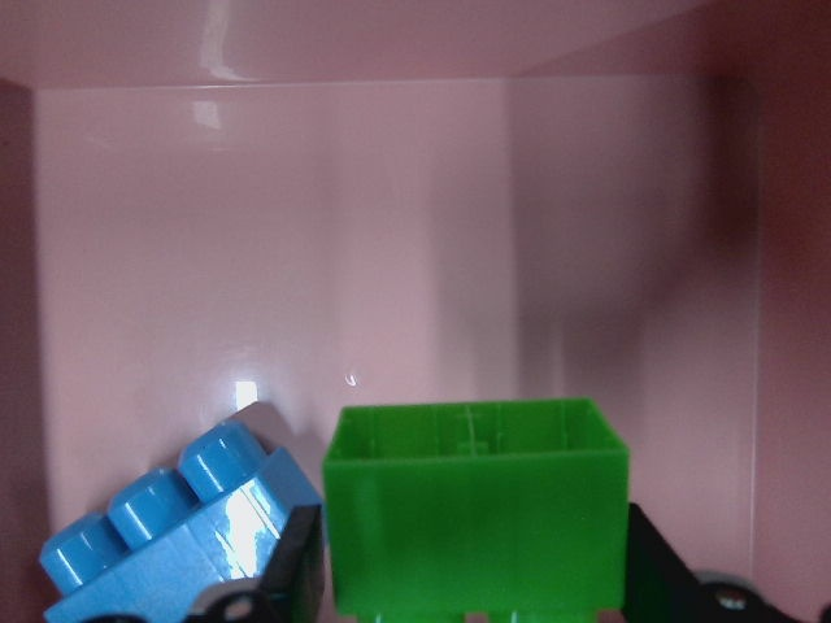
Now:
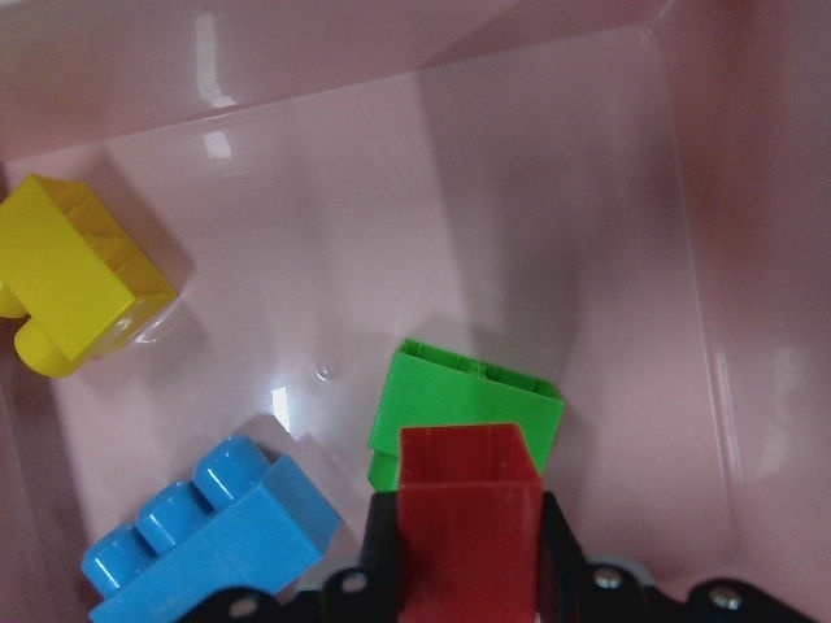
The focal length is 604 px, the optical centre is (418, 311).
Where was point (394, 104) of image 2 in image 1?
[471, 106]
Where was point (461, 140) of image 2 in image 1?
[535, 157]
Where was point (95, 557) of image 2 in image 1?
[57, 548]
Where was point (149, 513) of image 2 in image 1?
[125, 502]
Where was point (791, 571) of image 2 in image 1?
out of view
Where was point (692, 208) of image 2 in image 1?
[760, 268]
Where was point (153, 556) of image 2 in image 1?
[125, 550]
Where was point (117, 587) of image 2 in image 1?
[79, 584]
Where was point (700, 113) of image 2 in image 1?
[792, 173]
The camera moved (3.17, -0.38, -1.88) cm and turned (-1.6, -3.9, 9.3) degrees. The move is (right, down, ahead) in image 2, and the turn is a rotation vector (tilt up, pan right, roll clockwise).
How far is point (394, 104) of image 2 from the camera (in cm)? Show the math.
In image 1: (471, 106)
Lens distortion: small
Corrected for the turn = (471, 106) rotated by (1.6, 3.9, -9.3) degrees = (477, 76)
Shift in x = 477 - 394 = 83 px
Pixels from centre = 477 - 418 = 59 px
Depth = (focal length × move right - pixels from centre × move ahead) / shift = (604 × 3.17 - 59 × (-1.88)) / 83 = (1914.68 - (-110.92)) / 83 = 2025.6 / 83 = 24.4 cm
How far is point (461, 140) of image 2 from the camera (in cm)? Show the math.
In image 1: (535, 157)
Lens distortion: small
Corrected for the turn = (535, 157) rotated by (1.6, 3.9, -9.3) degrees = (551, 116)
Shift in x = 551 - 461 = 90 px
Pixels from centre = 551 - 418 = 133 px
Depth = (focal length × move right - pixels from centre × move ahead) / shift = (604 × 3.17 - 133 × (-1.88)) / 90 = (1914.68 - (-250.04)) / 90 = 2164.72 / 90 = 24.1 cm
